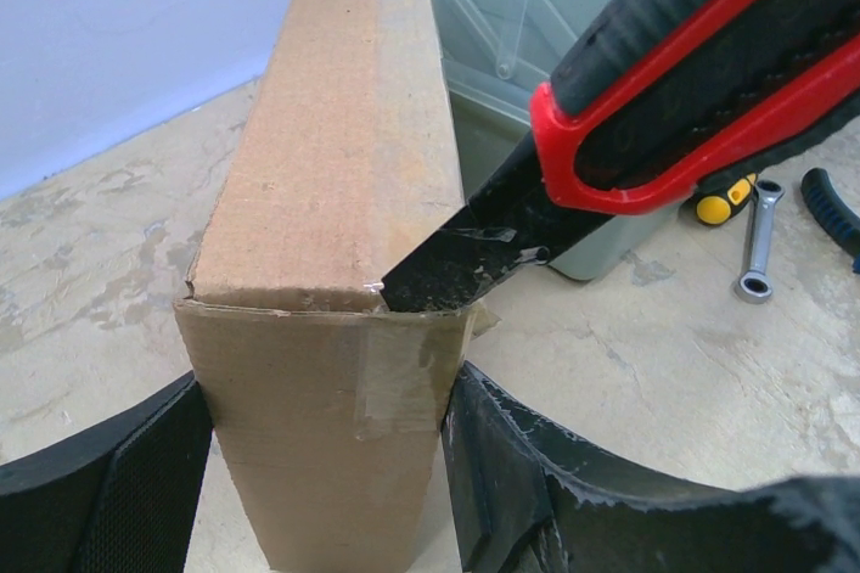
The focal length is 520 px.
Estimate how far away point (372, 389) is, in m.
0.122
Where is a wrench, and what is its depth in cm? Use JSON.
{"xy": [754, 290], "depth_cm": 33.8}
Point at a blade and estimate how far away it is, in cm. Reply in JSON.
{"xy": [511, 231], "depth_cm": 9.0}
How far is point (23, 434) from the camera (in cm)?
29.1
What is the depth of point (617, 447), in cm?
27.0
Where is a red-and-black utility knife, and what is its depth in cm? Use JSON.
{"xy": [710, 79], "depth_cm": 6.7}
